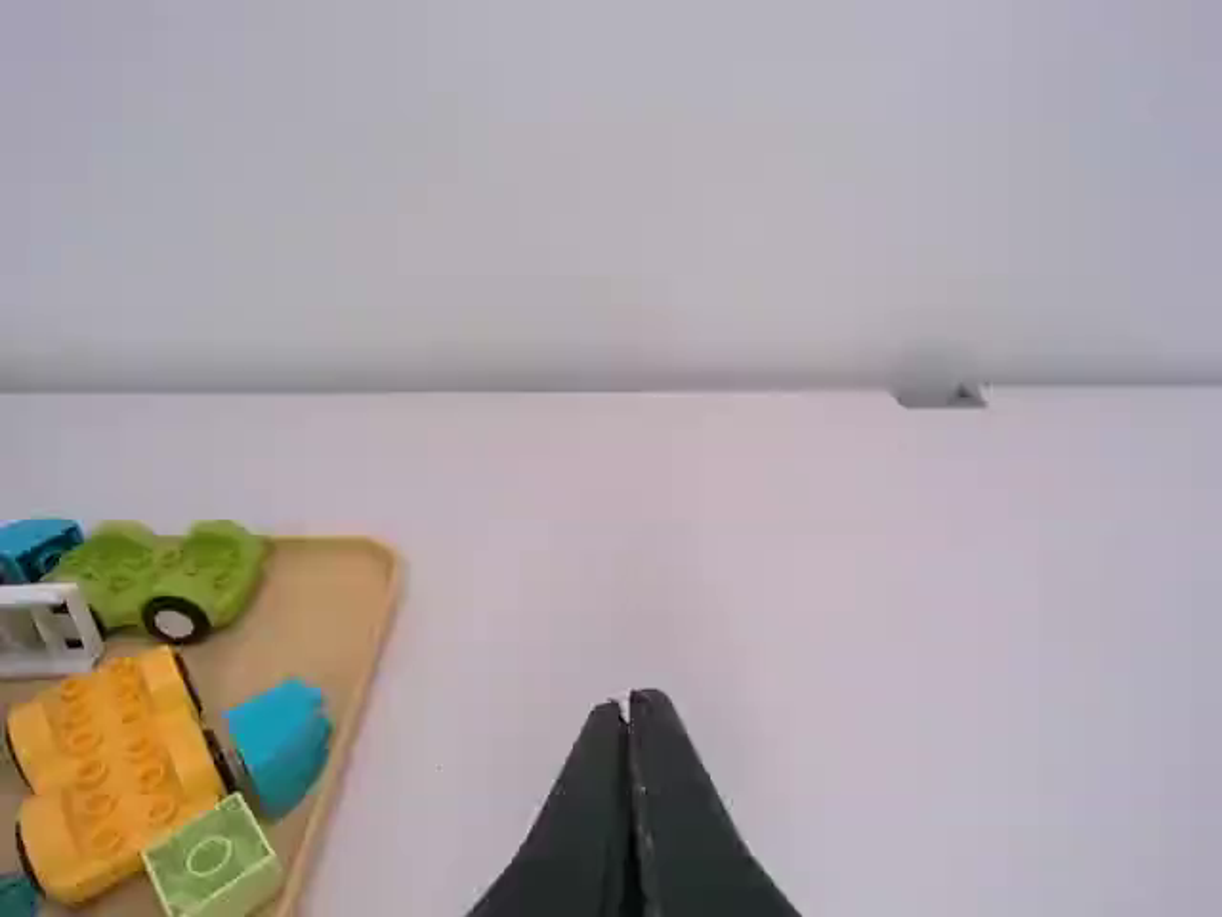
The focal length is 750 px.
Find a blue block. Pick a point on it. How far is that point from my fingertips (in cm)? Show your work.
Where the fingertips would meet: at (631, 736), depth ≈ 9.5 cm
Blue block: at (279, 742), depth ≈ 26.9 cm
Forward = object depth − fingertip depth = 26.9 − 9.5 = 17.4 cm
Right of the fingertips ≈ -12.7 cm
Down from the fingertips ≈ 6.6 cm
Total distance = √(forward² + right² + down²) = √(17.4² + (-12.7)² + 6.6²) = 22.5 cm
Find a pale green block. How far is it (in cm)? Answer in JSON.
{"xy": [212, 858], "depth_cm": 24.3}
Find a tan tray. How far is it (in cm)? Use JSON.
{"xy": [291, 597], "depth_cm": 37.3}
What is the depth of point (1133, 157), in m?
0.51
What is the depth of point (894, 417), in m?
0.53
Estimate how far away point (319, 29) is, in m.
0.46
